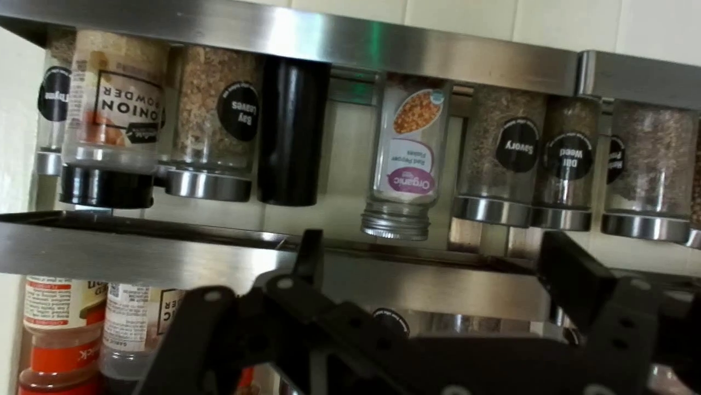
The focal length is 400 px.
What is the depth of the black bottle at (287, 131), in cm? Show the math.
Actual size ≈ 3.5 cm
Opposite edges: (260, 129), (322, 135)
Size in the image = √((322 − 260)² + (135 − 129)²) = 62 px
Depth = focal length × actual size / size in the image = 400 × 3.5 / 62 = 22.6 cm
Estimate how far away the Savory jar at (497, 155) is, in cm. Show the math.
Actual size ≈ 4.2 cm
Opposite edges: (462, 150), (537, 161)
Size in the image = √((537 − 462)² + (161 − 150)²) = 76 px
Depth = focal length × actual size / size in the image = 400 × 4.2 / 76 = 22.1 cm
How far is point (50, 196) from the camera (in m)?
0.268
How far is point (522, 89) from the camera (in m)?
0.213
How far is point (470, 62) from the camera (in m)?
0.211
